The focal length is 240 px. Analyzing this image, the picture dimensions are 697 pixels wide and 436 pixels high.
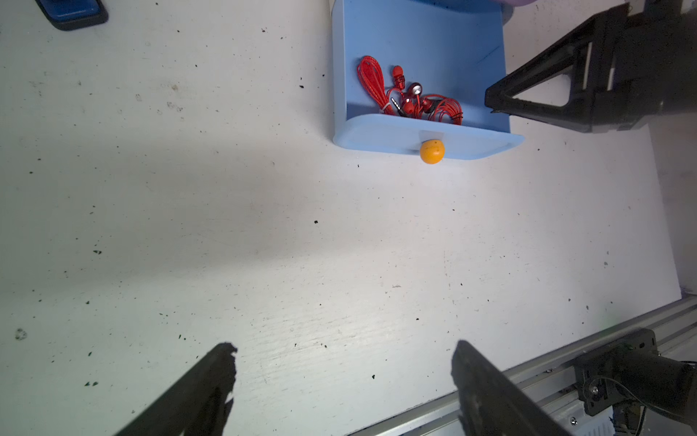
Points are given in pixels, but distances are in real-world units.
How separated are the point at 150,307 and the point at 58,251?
0.070 metres

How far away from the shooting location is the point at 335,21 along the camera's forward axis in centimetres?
23.2

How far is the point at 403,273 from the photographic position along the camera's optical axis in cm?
26.4

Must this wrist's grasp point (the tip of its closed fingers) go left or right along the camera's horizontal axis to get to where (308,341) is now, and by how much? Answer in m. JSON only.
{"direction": "left", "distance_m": 0.033}

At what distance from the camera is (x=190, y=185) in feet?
0.671

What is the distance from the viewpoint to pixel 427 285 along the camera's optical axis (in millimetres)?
273

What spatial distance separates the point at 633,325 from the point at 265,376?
22.85 inches

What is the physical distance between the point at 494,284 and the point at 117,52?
438 mm

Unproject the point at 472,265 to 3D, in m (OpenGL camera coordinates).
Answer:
(0.157, -0.058, -0.298)

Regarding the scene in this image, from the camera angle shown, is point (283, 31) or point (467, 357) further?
point (283, 31)

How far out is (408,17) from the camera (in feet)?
0.951

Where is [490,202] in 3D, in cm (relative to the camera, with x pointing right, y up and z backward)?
(19.2, 1.5, -31.8)

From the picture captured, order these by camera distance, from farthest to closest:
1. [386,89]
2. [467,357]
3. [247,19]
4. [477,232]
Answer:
1. [477,232]
2. [386,89]
3. [247,19]
4. [467,357]

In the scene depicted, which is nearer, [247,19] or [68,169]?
[68,169]

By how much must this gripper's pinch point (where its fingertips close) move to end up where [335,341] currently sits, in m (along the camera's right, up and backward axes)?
(-0.008, -0.062, -0.137)

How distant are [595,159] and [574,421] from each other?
376mm

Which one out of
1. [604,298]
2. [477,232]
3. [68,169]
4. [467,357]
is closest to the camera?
[467,357]

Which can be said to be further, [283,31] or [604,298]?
[604,298]

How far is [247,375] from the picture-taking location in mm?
206

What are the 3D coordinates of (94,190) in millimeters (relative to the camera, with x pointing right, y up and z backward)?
(-187, 17, -183)

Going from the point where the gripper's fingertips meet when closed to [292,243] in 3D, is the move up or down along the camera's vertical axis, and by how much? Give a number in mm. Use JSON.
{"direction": "up", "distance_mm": 26}

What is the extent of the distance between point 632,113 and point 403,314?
0.744 feet

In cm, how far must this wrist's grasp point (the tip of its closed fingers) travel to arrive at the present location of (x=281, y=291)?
13.8

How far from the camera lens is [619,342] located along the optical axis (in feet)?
1.226

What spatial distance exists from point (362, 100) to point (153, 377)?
0.295m

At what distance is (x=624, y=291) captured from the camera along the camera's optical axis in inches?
15.89

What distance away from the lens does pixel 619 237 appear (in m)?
0.414
